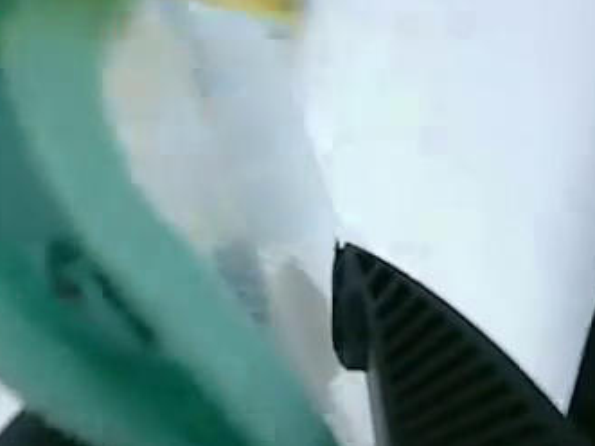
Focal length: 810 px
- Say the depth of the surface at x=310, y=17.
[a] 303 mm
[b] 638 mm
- a
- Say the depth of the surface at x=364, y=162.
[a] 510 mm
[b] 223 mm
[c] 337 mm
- c
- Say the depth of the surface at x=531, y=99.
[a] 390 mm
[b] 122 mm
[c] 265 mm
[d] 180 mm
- a
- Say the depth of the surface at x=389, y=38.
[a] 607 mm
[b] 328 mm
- b
